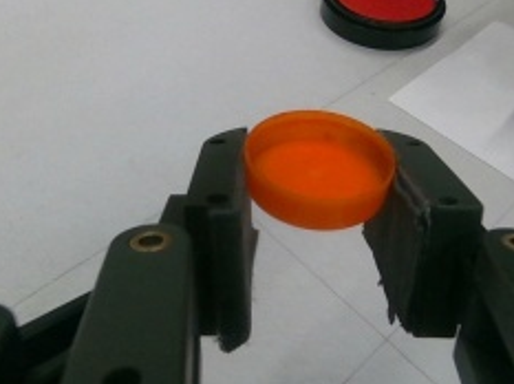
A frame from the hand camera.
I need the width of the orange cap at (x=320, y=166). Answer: It measures about 3.0 cm.
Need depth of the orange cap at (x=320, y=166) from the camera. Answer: About 10.3 cm from the camera.
